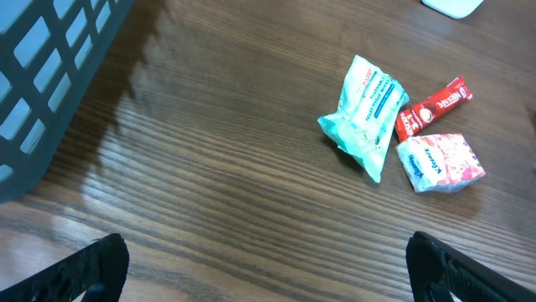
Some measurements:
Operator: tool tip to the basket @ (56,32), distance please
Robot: 0.166 meters.
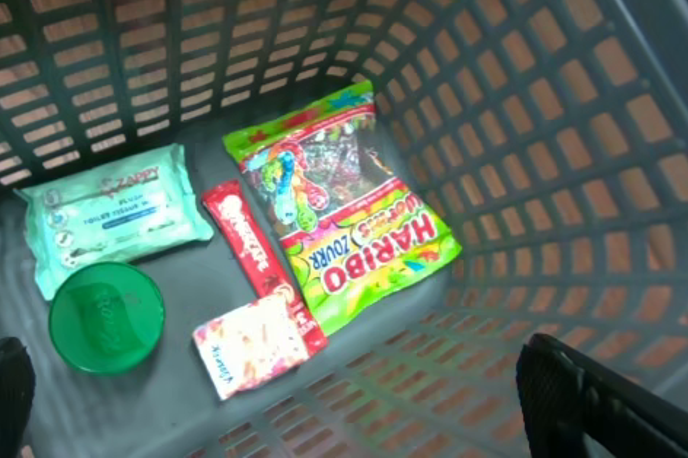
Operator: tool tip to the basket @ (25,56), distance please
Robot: 0.214 meters.
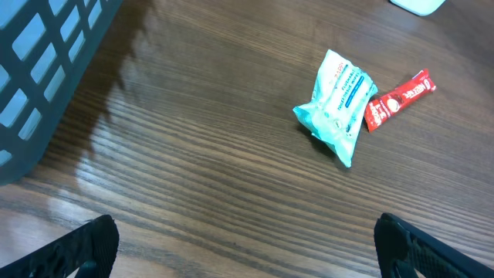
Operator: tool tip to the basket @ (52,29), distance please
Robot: 0.166 meters.
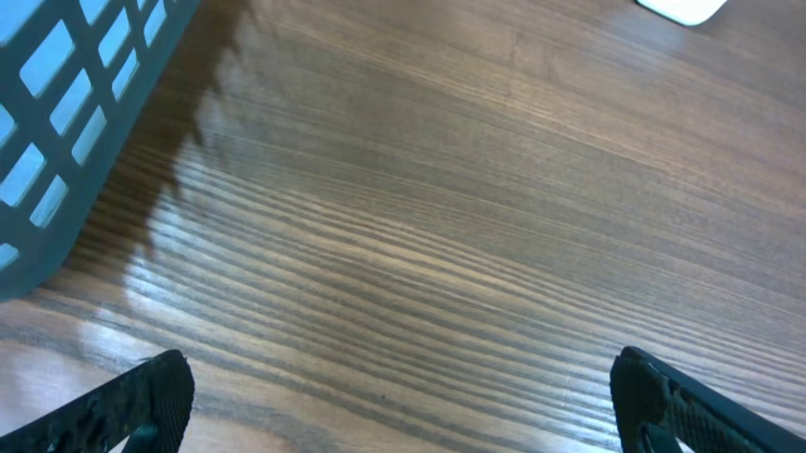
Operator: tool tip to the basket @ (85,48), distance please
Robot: 0.166 meters.
